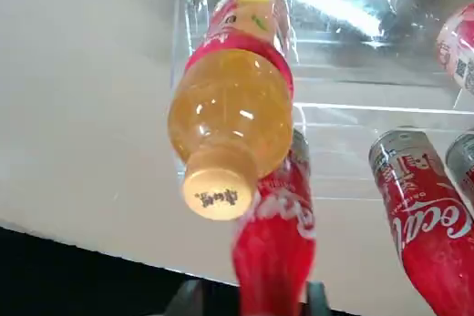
Does the width of the cap at [221, 178] exceed 4 cm? (Y/N)
N.
between the slim red bottle at [273, 251] and the cap at [221, 178] which is further from camera
slim red bottle
